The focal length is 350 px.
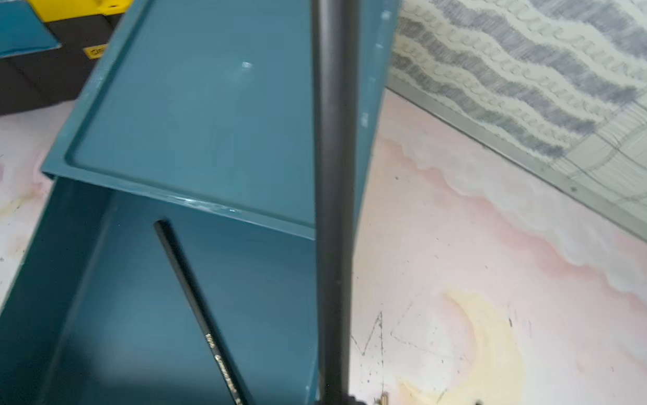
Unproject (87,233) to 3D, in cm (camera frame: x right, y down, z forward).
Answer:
(-16.6, 2.1, 24.9)

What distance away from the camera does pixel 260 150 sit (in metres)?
0.219

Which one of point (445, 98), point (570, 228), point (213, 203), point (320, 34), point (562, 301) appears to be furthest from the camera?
point (445, 98)

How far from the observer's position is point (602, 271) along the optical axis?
1.429 feet

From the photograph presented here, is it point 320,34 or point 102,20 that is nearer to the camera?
point 320,34

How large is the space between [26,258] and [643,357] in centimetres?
59.9

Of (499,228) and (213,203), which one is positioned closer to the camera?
(213,203)

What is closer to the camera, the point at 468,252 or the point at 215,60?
the point at 215,60

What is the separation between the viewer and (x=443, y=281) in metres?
0.421

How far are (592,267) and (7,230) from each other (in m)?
0.717

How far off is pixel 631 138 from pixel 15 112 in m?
0.767

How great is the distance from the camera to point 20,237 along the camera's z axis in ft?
1.363

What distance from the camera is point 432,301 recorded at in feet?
1.352

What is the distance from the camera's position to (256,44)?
25.0cm

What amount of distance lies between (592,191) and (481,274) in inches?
8.67

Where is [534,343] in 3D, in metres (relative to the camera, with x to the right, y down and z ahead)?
(0.248, 0.155, 0.399)

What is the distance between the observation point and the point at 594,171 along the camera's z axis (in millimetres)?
468

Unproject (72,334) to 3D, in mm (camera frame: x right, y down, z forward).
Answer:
(-174, 85, 241)

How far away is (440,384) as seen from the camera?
37.9 centimetres

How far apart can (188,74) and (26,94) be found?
1.165ft

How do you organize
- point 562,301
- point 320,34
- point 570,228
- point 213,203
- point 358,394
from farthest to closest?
point 570,228
point 562,301
point 358,394
point 213,203
point 320,34

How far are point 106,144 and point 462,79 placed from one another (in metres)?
0.434

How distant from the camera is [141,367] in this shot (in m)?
0.236
